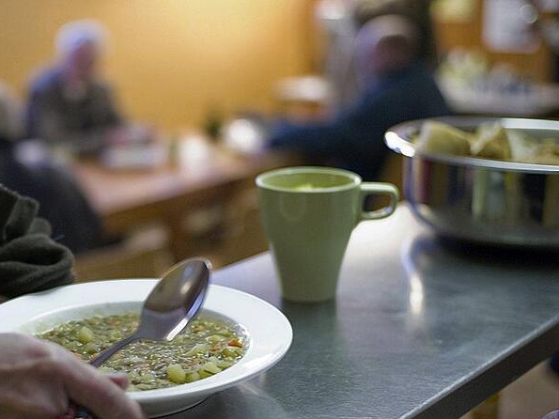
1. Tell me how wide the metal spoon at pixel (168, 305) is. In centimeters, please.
approximately 3.7 cm
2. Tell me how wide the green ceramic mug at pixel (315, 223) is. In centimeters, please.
approximately 7.9 cm
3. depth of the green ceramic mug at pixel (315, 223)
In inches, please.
approximately 44.0 in
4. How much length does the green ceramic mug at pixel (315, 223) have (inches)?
approximately 4.6 in
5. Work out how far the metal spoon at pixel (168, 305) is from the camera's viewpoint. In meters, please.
approximately 1.006 m
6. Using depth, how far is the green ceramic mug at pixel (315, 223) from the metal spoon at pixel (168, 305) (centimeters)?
approximately 17.8 cm
